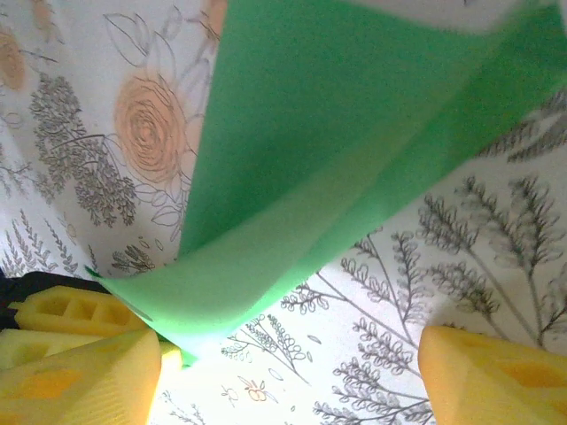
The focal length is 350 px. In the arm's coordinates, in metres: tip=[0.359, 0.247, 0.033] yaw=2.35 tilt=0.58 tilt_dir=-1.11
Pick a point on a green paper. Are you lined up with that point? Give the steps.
Green paper: pixel (345, 106)
Where the gripper would land: (323, 309)
Gap right in the picture ≈ 0.007 m
Gap up in the picture ≈ 0.062 m
Picture right, in the arm's axes = (cos(yaw), sin(yaw)) = (cos(2.35), sin(2.35)) = (-0.703, 0.711)
Picture up, in the arm's axes = (-sin(yaw), cos(yaw)) = (-0.711, -0.703)
Move = gap right × picture right + gap up × picture up = 0.007 × (-0.703, 0.711) + 0.062 × (-0.711, -0.703) = (-0.049, -0.039) m
Target = tip + move = (0.359, 0.247) + (-0.049, -0.039) = (0.310, 0.208) m
Length of the move = √((-0.049)² + (-0.039)²) = 0.063 m
Lined up (within 0.02 m)? 0.063 ≥ 0.02, so no
